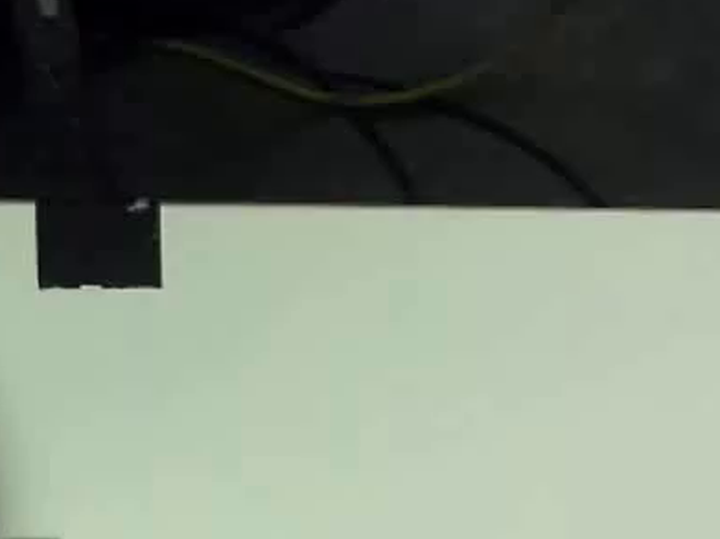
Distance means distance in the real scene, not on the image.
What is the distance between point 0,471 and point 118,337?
0.073 meters

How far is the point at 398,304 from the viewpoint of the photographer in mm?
567

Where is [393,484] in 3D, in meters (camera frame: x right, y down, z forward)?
(0.013, 0.090, 0.567)

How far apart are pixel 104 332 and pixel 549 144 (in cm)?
94.1

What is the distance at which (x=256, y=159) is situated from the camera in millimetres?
1356

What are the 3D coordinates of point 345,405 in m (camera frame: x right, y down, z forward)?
(-0.007, 0.057, 0.562)

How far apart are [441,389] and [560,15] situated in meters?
0.919

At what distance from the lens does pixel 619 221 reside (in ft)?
1.929

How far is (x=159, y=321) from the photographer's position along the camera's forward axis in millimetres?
546

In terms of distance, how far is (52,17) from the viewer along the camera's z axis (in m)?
0.486

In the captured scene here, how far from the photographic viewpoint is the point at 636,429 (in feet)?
1.935

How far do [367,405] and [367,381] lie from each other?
0.010 m

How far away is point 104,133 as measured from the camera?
1.324 metres

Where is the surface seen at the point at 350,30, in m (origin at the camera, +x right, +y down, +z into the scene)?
(-0.014, -0.234, 1.383)

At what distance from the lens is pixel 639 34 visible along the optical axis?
1.442 metres

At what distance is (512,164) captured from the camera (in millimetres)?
1416

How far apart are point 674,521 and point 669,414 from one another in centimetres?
4.6
